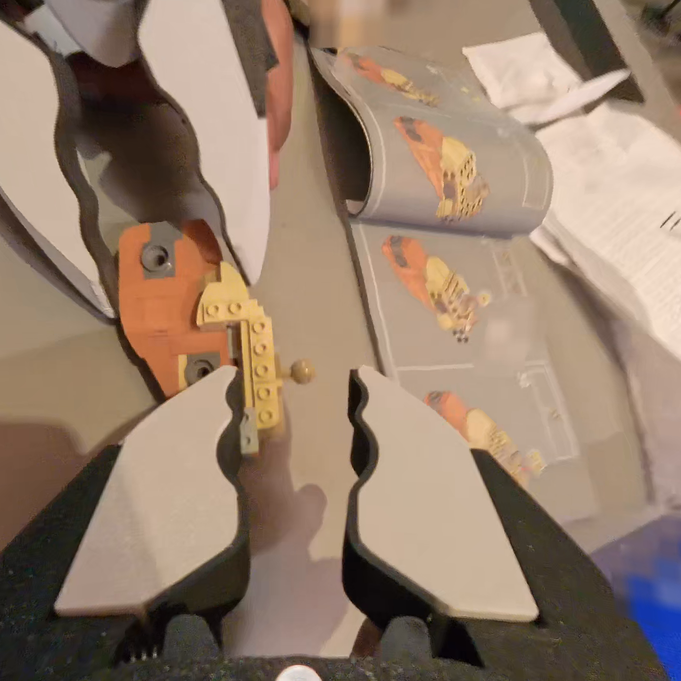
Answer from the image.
Checking: how far is the spot at (537, 447) from my camera right now? Round it. -> 25 cm
Range to the spot at (245, 343)? Round it. -> 15 cm
Verify: the spot at (609, 447) has smaller depth from the camera than the spot at (163, 359). Reply YES or NO. -> NO
Estimate depth: the spot at (547, 521). Round it. -> 8 cm
Is the spot at (481, 82) less than 20 cm from the camera? Reply YES or NO. -> NO
What's the camera's distance to the spot at (229, 227)? Round it. -> 15 cm
